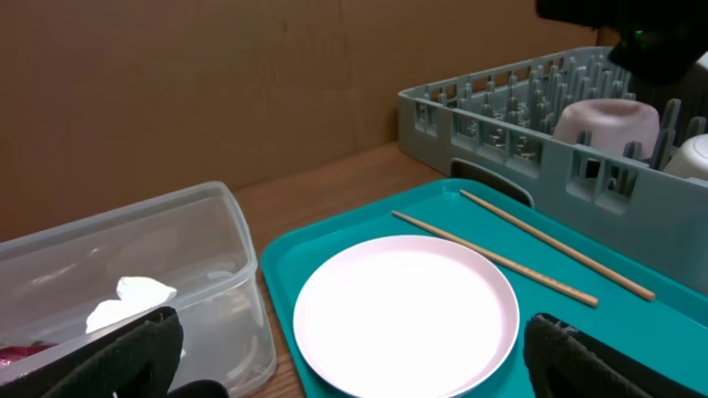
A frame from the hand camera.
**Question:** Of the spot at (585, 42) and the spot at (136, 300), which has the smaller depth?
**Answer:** the spot at (136, 300)

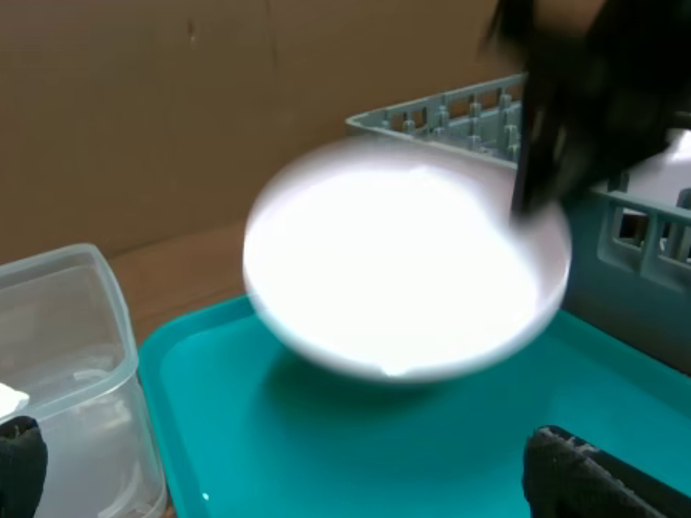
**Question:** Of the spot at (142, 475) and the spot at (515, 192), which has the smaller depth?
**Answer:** the spot at (142, 475)

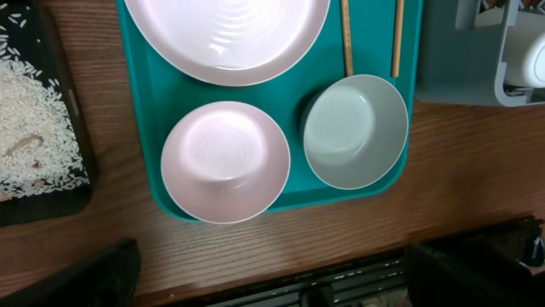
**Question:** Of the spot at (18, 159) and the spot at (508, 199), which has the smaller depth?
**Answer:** the spot at (18, 159)

